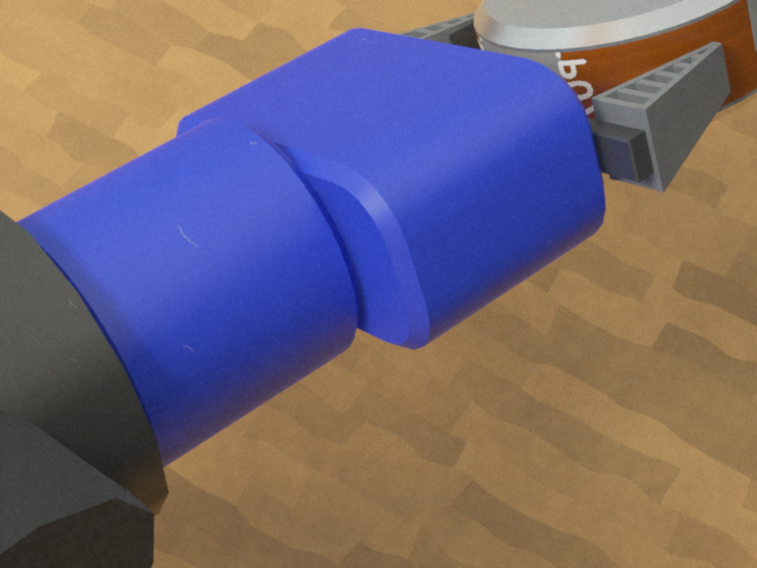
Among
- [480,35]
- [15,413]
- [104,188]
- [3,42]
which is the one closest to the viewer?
[15,413]

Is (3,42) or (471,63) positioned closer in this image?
(471,63)

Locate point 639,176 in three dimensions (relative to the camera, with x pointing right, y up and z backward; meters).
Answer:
(0.061, 0.025, -0.351)

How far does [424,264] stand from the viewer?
0.33 metres

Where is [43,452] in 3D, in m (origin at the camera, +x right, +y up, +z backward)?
(-0.065, -0.033, -0.290)

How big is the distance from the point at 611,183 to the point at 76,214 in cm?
28.6

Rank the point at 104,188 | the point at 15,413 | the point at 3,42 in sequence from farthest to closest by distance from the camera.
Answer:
the point at 3,42 → the point at 104,188 → the point at 15,413

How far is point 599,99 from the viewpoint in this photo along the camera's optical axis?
0.36 meters

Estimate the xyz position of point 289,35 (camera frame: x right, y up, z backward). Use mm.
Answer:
(-36, 100, -601)

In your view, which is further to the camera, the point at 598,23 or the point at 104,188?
the point at 598,23

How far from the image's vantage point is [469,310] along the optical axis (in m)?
0.35

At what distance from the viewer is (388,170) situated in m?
0.33

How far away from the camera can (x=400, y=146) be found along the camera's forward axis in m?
0.33

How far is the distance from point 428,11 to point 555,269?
126mm

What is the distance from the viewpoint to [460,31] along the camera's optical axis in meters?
0.44

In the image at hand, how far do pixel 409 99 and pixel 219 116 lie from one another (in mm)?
55

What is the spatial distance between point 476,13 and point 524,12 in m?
0.02

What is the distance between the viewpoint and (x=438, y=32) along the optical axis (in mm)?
437

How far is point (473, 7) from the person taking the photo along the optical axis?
1.986ft

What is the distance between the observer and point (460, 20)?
445 millimetres

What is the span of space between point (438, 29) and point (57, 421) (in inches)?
7.70

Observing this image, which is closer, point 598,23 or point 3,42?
point 598,23
